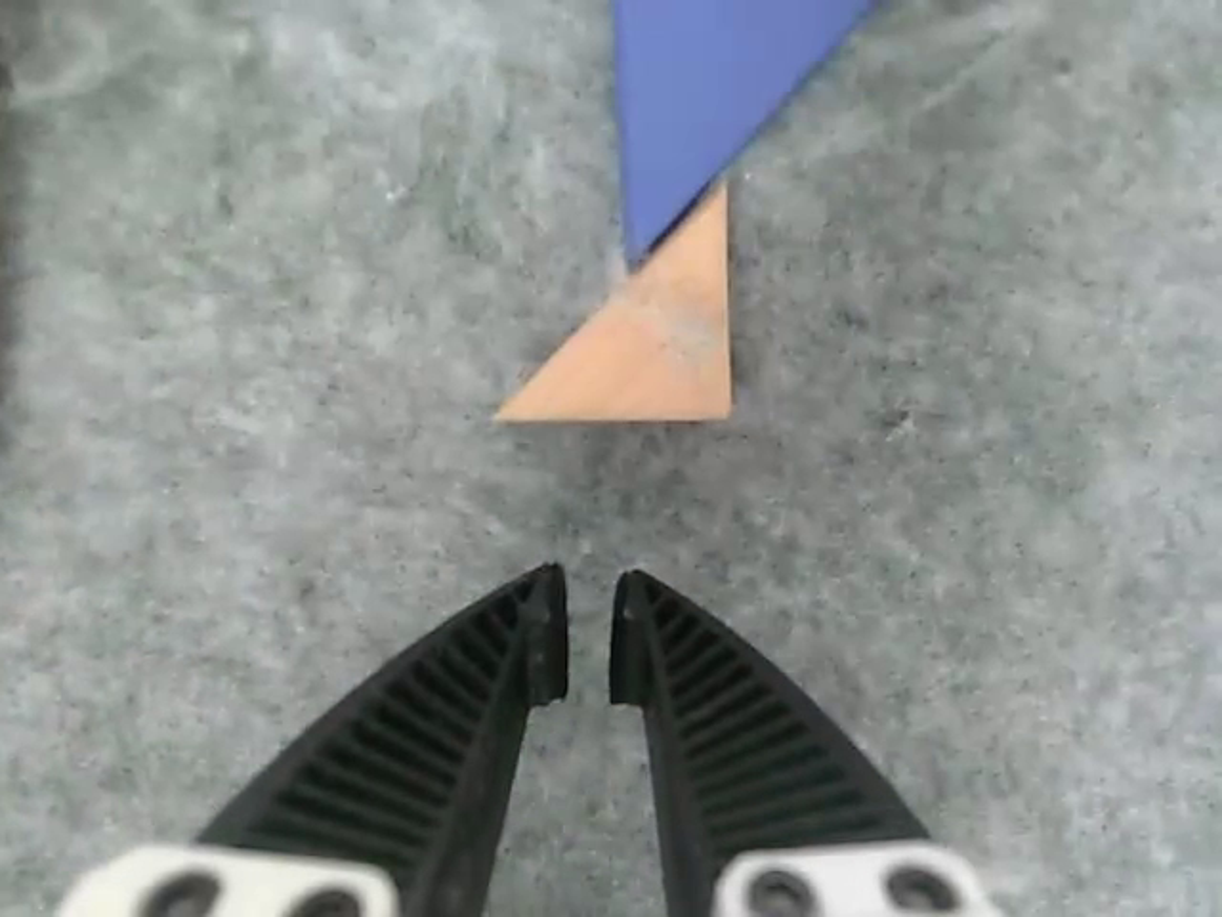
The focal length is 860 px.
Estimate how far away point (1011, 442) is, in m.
0.143
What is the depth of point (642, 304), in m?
0.126
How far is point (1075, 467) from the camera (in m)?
0.145
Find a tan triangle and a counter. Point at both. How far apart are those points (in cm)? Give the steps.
Tan triangle: pixel (650, 352), depth ≈ 12.6 cm
Counter: pixel (231, 287), depth ≈ 12.7 cm
Gap across the image ≈ 6.2 cm
Depth gap = 12.7 − 12.6 = 0.1 cm
Total distance = √(gap across the image² + depth gap²) = √(6.2² + 0.1²) = 6.2 cm
